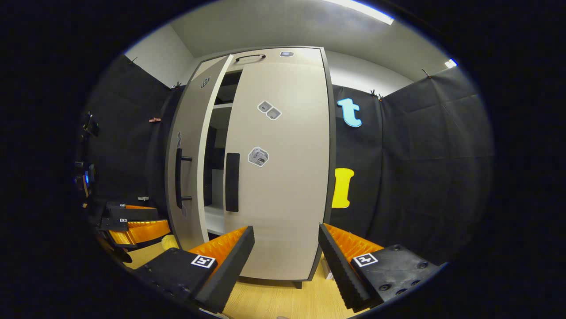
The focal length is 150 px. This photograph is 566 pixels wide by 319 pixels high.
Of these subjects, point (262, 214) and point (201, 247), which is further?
point (262, 214)

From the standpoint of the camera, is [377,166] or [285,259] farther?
[377,166]

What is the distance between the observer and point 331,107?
0.315 m

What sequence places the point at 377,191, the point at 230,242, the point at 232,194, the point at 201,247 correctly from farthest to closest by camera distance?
the point at 377,191
the point at 232,194
the point at 230,242
the point at 201,247

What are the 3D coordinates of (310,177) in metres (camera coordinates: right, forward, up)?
(0.058, 0.306, -0.035)

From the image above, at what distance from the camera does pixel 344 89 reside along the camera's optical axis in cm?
91.9

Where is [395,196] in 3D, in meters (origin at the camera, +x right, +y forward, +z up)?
(0.777, 0.732, -0.265)

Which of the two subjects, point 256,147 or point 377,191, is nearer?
point 256,147

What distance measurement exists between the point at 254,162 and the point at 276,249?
0.257 m

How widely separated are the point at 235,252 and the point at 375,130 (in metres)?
1.162

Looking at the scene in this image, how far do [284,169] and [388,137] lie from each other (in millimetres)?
991

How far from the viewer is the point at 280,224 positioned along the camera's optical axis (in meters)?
0.299

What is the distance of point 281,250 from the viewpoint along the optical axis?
299 millimetres

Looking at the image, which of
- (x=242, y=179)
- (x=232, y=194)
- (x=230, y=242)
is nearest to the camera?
(x=230, y=242)

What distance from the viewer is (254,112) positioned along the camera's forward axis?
30.1 centimetres

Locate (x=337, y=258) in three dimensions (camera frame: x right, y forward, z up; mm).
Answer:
(39, 74, -77)

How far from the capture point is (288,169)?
302 mm

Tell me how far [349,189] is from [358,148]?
342 mm

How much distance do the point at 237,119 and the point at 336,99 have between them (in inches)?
35.63

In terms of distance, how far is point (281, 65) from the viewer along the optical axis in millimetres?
317

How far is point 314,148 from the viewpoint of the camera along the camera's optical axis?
308 millimetres

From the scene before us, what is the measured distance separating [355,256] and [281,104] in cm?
33.5

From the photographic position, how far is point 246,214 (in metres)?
0.296
